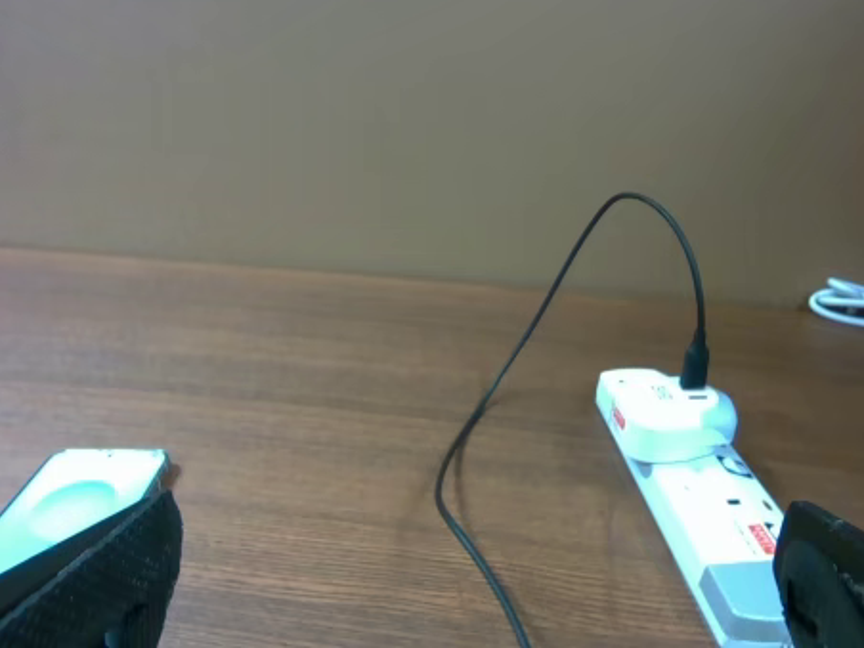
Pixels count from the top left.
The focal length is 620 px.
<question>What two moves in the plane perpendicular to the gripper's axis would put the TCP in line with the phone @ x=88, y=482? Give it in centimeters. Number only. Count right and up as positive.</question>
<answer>(-21.7, -16.0)</answer>
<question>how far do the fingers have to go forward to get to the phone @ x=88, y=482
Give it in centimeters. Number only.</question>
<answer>19.4</answer>
